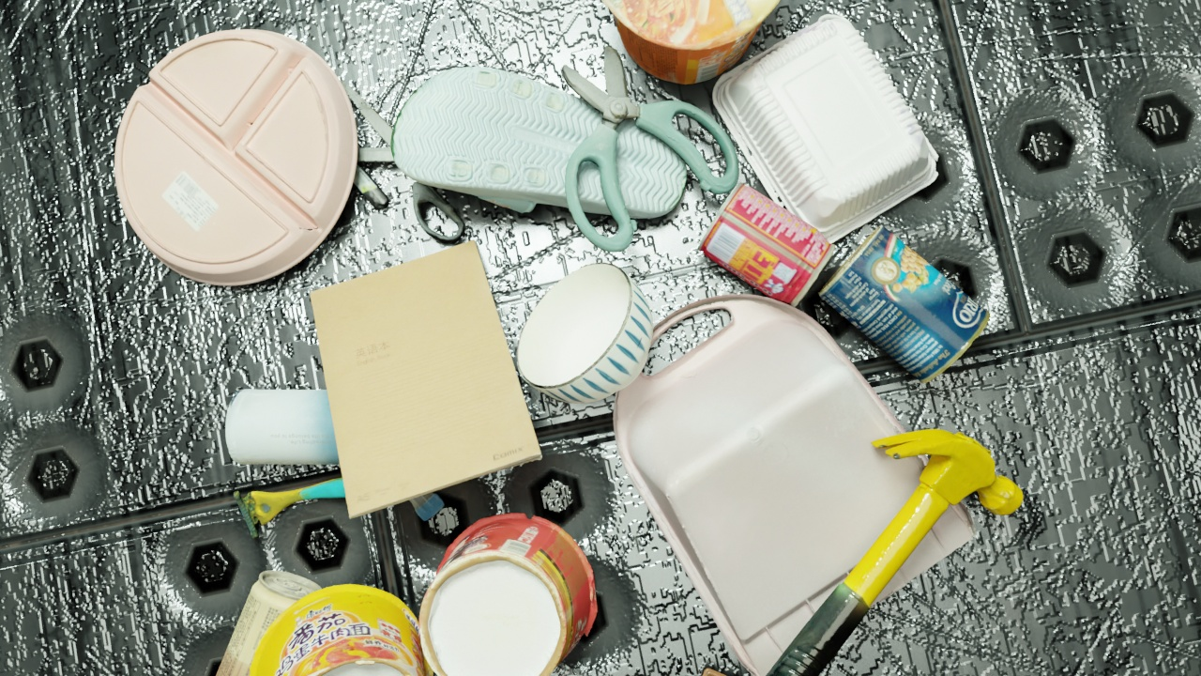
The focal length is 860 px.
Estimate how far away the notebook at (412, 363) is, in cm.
69.2
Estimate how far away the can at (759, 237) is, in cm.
70.3
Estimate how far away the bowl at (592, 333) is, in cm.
69.5
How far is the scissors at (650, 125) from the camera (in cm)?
69.8
